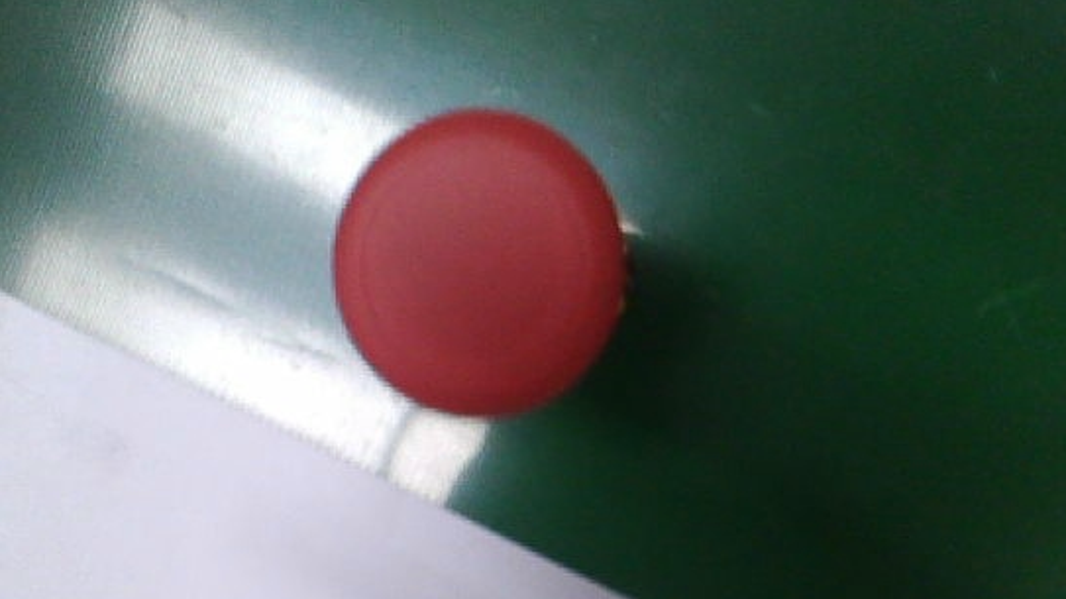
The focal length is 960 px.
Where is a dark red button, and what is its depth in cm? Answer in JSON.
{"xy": [479, 262], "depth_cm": 10.5}
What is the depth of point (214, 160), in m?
0.198
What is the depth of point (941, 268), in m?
0.186
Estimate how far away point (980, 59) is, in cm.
18.0
